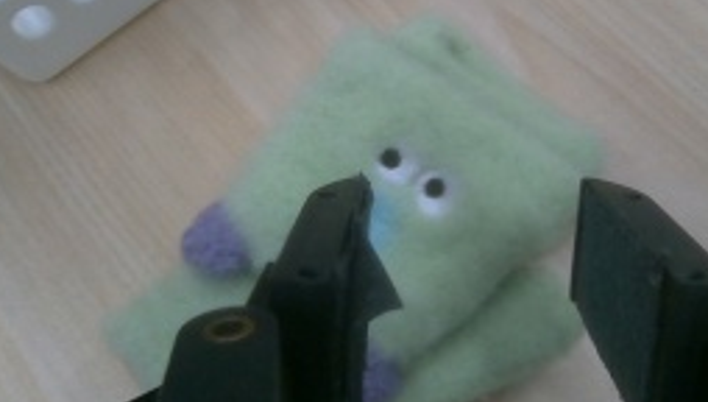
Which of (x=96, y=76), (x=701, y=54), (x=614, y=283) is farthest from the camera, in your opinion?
(x=96, y=76)

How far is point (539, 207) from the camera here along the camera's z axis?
0.401 feet

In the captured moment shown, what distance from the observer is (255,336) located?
69 mm

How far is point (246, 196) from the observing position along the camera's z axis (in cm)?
13.3

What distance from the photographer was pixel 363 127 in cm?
13.3

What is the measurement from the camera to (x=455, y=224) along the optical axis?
0.13m

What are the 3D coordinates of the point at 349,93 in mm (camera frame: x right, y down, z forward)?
(-1, -24, 133)

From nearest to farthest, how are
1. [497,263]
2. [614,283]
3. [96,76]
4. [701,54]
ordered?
[614,283], [497,263], [701,54], [96,76]

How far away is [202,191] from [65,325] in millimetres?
45

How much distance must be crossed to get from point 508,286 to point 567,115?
49 mm

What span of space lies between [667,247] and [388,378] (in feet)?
0.22

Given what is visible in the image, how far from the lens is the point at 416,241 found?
0.420 feet

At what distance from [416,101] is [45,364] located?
0.11m

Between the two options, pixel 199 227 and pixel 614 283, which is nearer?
pixel 614 283

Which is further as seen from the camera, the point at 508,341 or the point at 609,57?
the point at 609,57

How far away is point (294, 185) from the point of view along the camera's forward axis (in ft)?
0.44

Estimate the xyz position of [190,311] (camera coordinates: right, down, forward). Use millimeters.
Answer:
(-38, 26, 148)

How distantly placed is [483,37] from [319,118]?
54 mm

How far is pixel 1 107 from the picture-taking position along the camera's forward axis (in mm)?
174

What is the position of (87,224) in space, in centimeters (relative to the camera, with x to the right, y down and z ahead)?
(-6.7, 0.6, 16.1)

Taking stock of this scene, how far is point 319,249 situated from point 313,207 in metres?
0.01

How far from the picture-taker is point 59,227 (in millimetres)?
162
